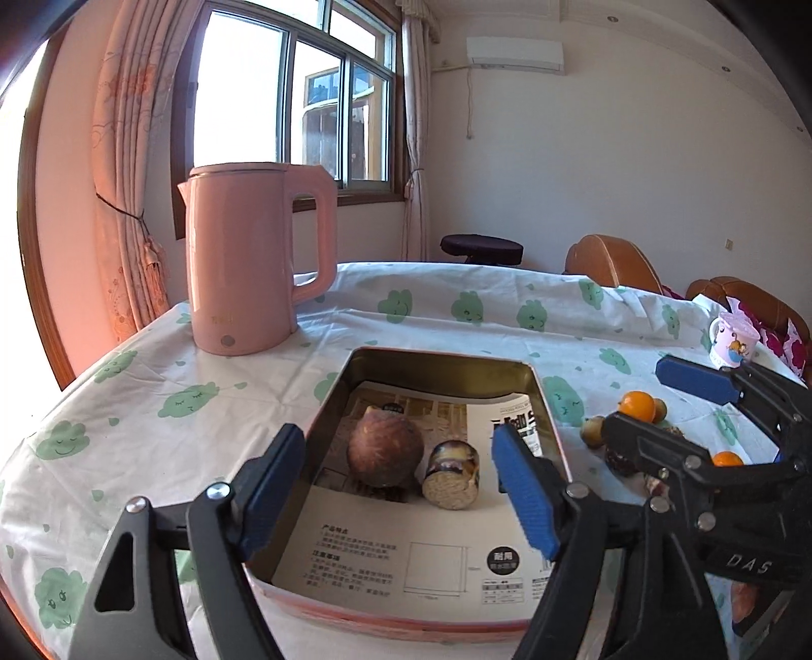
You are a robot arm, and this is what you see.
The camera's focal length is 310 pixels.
Out of the tall pink kettle @ (243,294) and the brown round fruit @ (384,450), closest to the camera is the brown round fruit.
For the brown round fruit @ (384,450), the width is 0.041 meters.
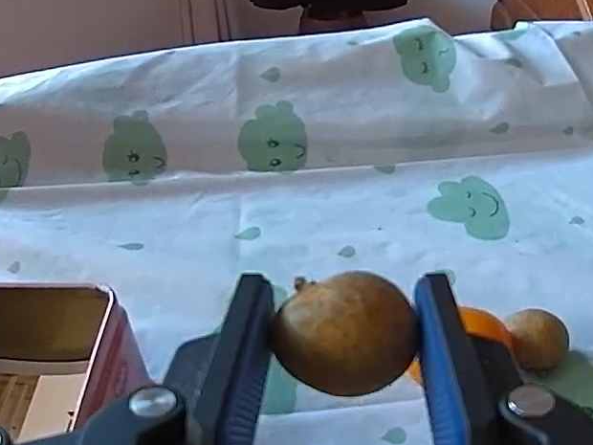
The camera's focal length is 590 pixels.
Out of the small tan fruit @ (541,337) and the brown round fruit @ (345,333), closest to the camera is the brown round fruit.
